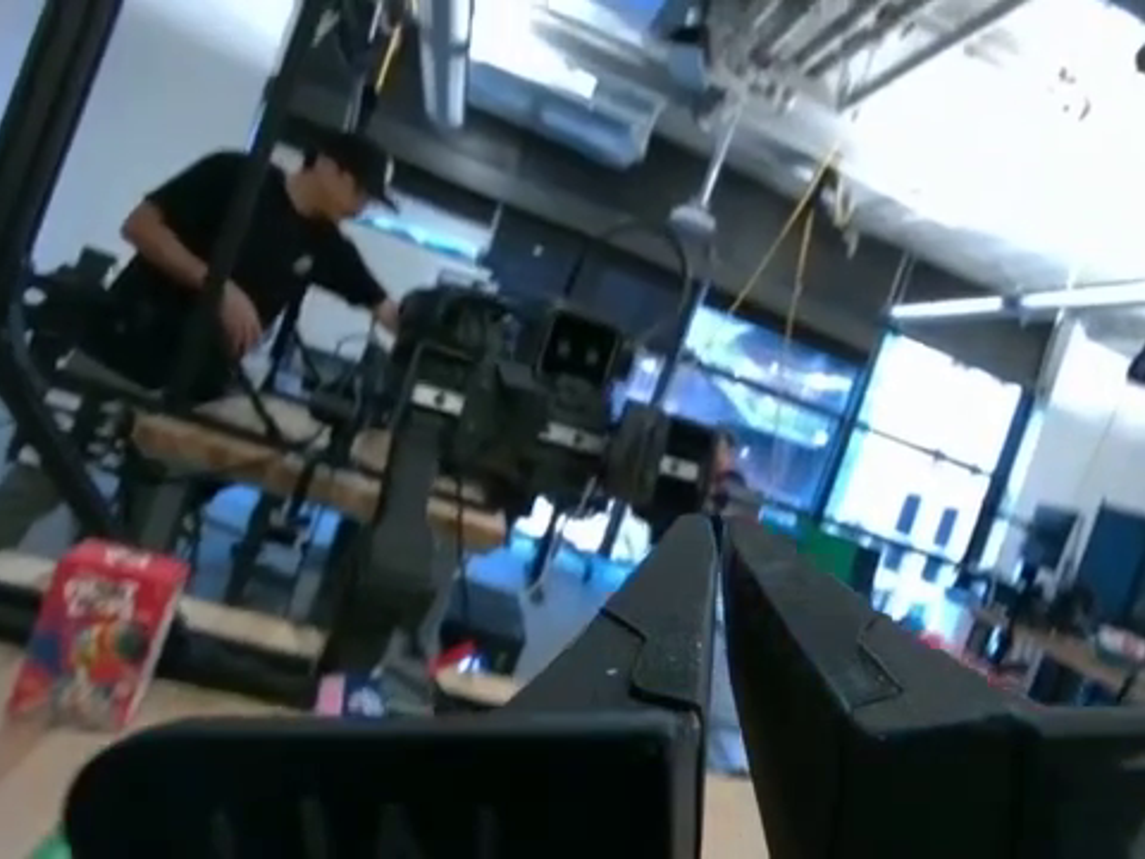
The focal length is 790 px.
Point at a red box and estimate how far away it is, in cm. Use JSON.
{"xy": [115, 588], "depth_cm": 54.2}
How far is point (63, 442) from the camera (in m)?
0.63
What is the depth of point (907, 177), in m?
3.64
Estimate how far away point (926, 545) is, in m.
4.45
